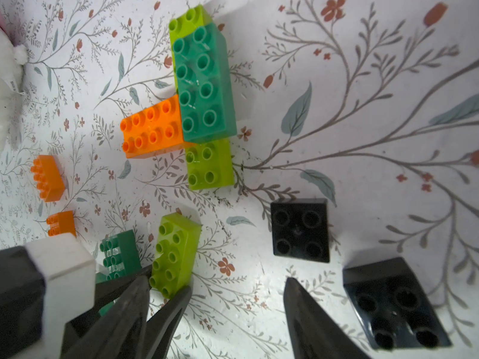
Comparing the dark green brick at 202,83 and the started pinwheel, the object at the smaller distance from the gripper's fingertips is the started pinwheel.
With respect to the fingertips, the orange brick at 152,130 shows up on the left side of the frame.
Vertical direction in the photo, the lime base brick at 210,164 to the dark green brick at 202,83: up.
